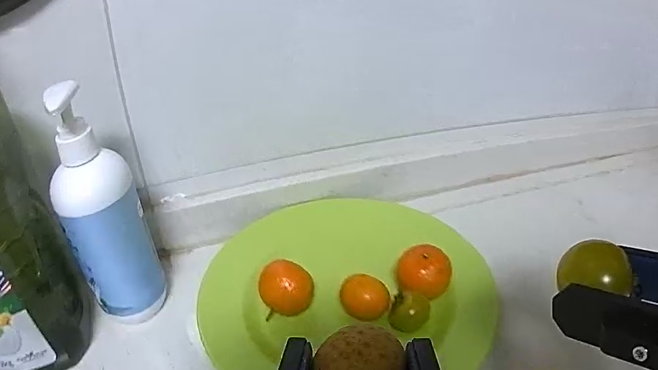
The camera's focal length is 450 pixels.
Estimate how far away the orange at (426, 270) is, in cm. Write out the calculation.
True span: about 4.1 cm
Edges: (397, 262), (451, 277)
Apparent span = sqrt((451 - 397)^2 + (277 - 262)^2) = 56 px
Distance from the camera = focal length * true span / apparent span = 450 * 4.1 / 56 = 32.9 cm
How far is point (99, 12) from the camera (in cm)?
25.2
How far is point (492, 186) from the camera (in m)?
0.473
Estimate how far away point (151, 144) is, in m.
0.333
